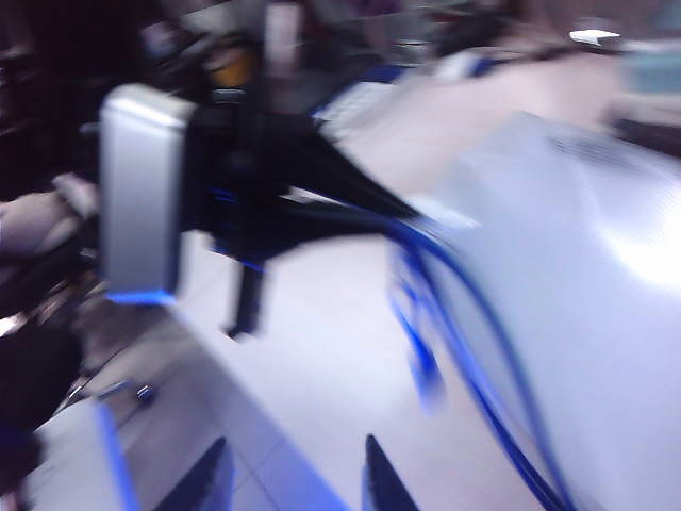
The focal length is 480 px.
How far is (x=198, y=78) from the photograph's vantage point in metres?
1.113

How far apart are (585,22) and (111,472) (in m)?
0.716

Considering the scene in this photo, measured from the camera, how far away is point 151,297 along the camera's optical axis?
0.583ft

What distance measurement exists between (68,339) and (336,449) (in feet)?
4.432

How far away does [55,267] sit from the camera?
157.2 cm

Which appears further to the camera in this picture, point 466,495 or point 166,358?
point 166,358

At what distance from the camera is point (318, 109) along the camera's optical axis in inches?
32.99

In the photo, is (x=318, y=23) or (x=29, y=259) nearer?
(x=318, y=23)

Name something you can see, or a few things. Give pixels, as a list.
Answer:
- bag (575, 278)

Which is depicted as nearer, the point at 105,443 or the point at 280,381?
the point at 280,381

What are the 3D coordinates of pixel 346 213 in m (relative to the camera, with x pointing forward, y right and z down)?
(0.224, 0.000, -0.019)

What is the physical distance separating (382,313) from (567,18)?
18.73 inches

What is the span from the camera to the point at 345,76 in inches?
35.49

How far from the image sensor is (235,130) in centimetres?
22.6

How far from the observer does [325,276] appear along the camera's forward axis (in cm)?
49.7

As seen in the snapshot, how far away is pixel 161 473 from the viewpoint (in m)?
1.418

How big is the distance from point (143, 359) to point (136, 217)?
6.208ft

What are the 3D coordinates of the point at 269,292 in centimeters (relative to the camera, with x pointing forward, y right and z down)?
(51.9, -8.3, 4.1)
